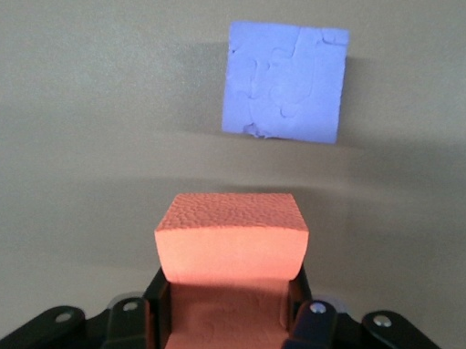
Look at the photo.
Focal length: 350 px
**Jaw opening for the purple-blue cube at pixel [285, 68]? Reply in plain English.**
About 0.060 metres.

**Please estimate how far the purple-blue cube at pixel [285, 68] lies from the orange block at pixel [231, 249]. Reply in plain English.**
Around 0.096 metres, point to point.

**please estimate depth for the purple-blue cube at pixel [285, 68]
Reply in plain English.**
0.183 metres or so.

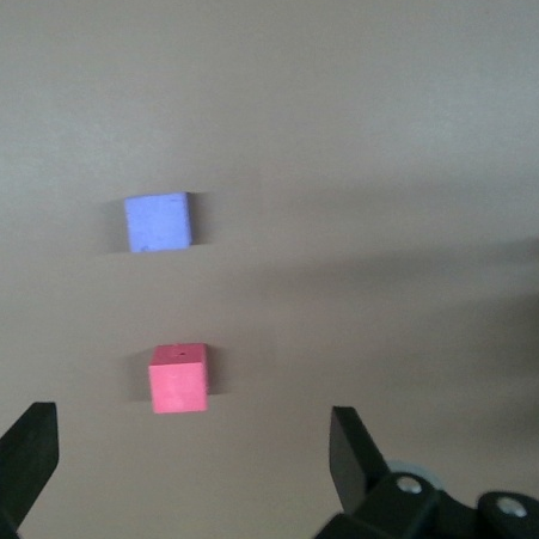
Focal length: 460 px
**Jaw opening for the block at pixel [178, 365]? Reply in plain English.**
About 0.065 metres.

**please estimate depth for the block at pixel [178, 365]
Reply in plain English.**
0.522 metres or so.

